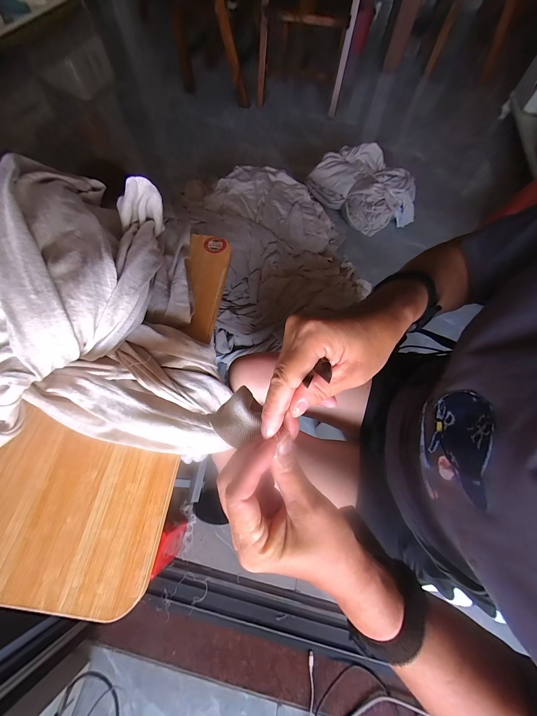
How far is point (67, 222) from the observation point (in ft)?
1.048

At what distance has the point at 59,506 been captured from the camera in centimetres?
30.3

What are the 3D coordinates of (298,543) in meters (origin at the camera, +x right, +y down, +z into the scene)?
(0.019, 0.122, 0.168)

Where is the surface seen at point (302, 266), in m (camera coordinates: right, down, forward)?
(0.108, -0.291, 0.817)

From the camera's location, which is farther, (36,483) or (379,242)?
(379,242)

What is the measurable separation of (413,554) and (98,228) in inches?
23.90

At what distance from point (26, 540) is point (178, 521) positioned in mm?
499

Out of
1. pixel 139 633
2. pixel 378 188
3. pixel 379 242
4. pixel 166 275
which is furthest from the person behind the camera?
pixel 379 242

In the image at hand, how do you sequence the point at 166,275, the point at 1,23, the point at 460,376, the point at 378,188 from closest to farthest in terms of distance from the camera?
the point at 460,376 → the point at 166,275 → the point at 378,188 → the point at 1,23

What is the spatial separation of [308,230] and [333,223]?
0.415 meters

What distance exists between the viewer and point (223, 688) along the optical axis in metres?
0.607

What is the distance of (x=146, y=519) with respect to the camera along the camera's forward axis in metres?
0.299

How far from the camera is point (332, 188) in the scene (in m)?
1.086

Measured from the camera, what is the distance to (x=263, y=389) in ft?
1.369

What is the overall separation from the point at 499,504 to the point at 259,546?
0.516 feet

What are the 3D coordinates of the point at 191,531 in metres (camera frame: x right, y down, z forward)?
(-0.217, 0.491, 0.726)

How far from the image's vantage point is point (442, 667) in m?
0.183

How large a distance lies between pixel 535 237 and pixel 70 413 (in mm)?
475

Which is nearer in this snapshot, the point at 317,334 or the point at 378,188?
the point at 317,334

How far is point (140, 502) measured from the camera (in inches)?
12.06

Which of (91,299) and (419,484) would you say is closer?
(91,299)

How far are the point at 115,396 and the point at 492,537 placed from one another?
1.085ft

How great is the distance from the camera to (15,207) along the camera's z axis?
0.267 meters
